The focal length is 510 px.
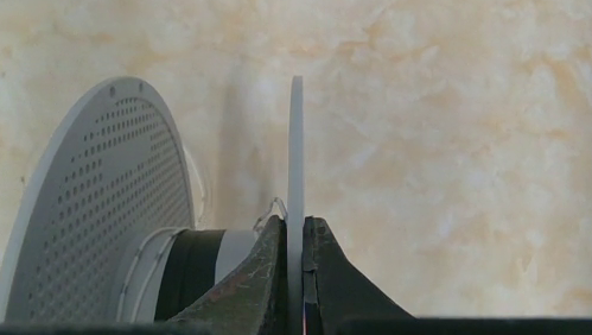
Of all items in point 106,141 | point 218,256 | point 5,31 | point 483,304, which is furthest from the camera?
point 483,304

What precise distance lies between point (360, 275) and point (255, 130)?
279mm

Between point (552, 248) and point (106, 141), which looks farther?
point (552, 248)

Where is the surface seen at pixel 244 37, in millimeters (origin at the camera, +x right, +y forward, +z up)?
(-37, 371, 94)

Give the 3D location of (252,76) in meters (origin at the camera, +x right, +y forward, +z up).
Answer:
(-0.031, 0.371, 0.066)

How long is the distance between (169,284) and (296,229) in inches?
2.65

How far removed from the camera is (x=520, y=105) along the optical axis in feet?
1.317

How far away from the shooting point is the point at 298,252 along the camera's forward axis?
0.372 ft

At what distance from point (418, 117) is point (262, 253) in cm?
30.0

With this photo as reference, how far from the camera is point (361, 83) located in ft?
1.255

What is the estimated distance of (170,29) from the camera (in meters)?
0.364

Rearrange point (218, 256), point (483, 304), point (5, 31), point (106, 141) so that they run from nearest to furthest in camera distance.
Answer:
point (106, 141)
point (218, 256)
point (5, 31)
point (483, 304)

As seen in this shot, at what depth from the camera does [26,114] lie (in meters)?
0.348

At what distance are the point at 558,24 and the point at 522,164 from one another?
122 millimetres

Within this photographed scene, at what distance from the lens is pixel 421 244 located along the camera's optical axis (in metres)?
0.384

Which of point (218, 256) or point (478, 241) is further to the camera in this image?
point (478, 241)

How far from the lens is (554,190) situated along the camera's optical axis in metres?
0.403

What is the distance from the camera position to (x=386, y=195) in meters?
0.382

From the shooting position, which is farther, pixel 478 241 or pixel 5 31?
pixel 478 241

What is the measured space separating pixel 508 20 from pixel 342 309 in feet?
1.271

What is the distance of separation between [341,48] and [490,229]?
181 mm

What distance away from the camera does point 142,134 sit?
18.7 centimetres

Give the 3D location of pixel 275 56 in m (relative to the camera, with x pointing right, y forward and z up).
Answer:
(-0.014, 0.374, 0.081)
